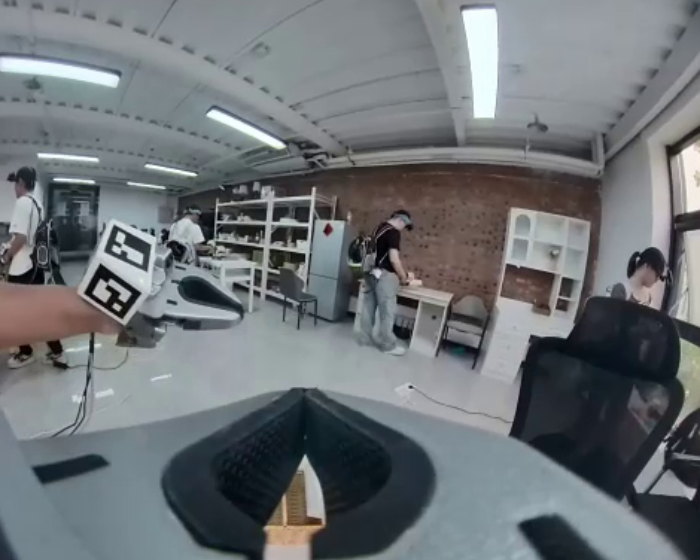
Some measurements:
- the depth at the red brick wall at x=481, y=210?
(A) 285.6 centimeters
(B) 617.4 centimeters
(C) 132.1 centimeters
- A
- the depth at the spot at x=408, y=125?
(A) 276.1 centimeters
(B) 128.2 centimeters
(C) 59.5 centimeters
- A
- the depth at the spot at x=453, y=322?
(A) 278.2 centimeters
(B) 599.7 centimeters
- A
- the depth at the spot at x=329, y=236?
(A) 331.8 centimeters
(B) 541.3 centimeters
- A
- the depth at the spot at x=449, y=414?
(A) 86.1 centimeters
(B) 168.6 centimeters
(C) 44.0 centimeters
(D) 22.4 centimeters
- B
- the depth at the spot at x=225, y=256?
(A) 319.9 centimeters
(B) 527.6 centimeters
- A
